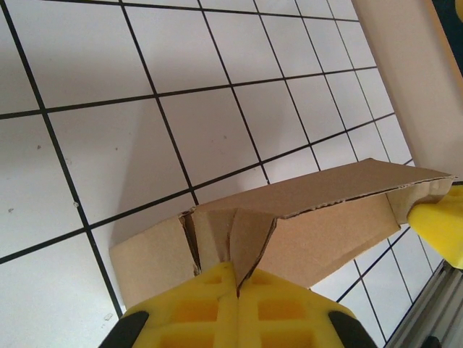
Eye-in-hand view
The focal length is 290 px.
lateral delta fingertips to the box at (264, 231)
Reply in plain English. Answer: Seen from the wrist camera, the box at (264, 231) is offset from the fingertips by 8 mm to the right.
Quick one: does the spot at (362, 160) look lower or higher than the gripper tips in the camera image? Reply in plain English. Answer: In the camera image, the spot at (362, 160) appears higher than the gripper tips.
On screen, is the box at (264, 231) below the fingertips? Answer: No.
